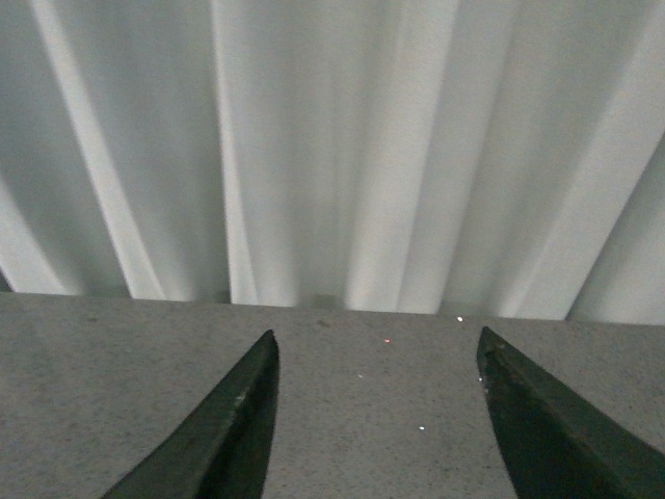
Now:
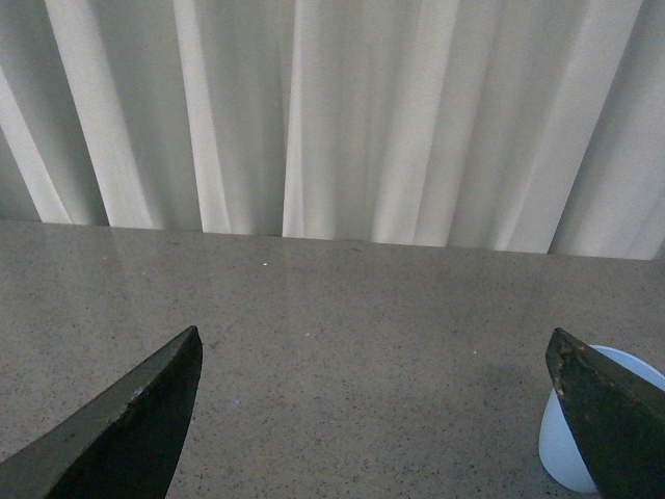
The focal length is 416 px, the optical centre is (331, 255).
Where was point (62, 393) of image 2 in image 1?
out of view
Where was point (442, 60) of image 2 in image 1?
[432, 94]
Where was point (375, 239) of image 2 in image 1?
[348, 307]
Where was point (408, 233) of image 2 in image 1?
[390, 302]
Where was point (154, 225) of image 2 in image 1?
[67, 291]
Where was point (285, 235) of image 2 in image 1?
[234, 303]
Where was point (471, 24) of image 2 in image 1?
[474, 41]
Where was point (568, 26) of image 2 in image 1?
[615, 44]
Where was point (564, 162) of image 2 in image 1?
[595, 221]
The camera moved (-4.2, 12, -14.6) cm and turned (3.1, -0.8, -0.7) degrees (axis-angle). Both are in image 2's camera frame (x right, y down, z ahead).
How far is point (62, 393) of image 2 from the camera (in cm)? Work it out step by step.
Match in image 1: out of view, so can't triangulate
Estimated depth ≈ 39.7 cm
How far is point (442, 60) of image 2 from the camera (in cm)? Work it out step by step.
Match in image 1: (432, 94)
Lens distortion: small
Corrected for the turn = (432, 94) rotated by (-3.1, 0.8, 0.7) degrees = (438, 120)
Disparity in y = 120 - 60 = 60 px
Pixels from centre = 120 - 255 = -135 px
Depth = (focal length * move down - pixels from centre * move ahead) / disparity = (416 * 12 - (-135) * (-14.6)) / 60 = (4992 - 1971) / 60 = 3021 / 60 = 50.4 cm
